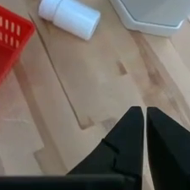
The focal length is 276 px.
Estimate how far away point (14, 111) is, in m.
0.30
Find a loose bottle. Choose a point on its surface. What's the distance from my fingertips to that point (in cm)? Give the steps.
Where the fingertips would meet: pixel (151, 121), depth: about 10.9 cm
Loose bottle: pixel (71, 14), depth: about 33.4 cm
Forward = object depth - fingertip depth = 33.4 - 10.9 = 22.5 cm
Right of the fingertips: about -7.5 cm
Down from the fingertips: about -9.1 cm
Total distance = sqrt(forward^2 + right^2 + down^2) = sqrt(22.5^2 + (-7.5)^2 + (-9.1)^2) = 25.4 cm
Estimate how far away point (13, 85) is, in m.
0.31
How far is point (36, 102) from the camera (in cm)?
31.2
